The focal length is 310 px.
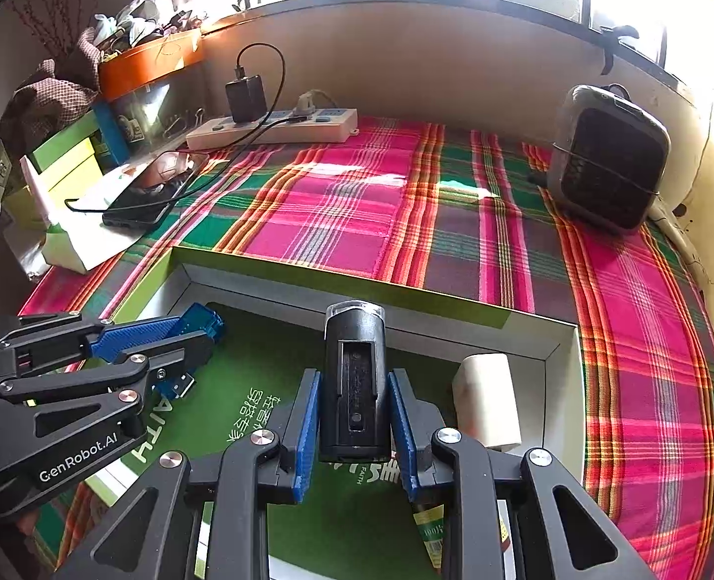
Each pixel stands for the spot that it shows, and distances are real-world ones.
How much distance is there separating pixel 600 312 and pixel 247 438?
22.8 centimetres

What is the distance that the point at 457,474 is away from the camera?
0.062 m

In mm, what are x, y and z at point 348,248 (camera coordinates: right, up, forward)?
(-6, 29, 213)

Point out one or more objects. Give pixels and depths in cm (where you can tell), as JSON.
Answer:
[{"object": "clear cap", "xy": [355, 306]}, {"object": "white block", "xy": [487, 401], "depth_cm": 10.3}, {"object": "box", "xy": [313, 280], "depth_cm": 15.6}]

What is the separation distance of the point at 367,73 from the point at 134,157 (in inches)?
18.03

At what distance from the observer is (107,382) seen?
0.079 meters

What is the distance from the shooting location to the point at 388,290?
0.473ft

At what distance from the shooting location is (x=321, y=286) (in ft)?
0.513

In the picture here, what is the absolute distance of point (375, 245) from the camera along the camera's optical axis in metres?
0.214

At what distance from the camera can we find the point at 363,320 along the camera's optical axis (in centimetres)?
12.7

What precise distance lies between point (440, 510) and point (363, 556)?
4.4cm

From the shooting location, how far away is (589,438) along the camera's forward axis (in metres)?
0.115

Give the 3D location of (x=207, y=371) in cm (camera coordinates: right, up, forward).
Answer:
(-8.4, -4.5, 15.2)

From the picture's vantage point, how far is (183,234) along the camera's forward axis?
9.14 inches

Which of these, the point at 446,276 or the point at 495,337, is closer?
the point at 495,337

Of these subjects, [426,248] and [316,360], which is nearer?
[316,360]

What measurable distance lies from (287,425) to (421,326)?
0.090 metres

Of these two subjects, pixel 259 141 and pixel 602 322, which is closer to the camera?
pixel 602 322
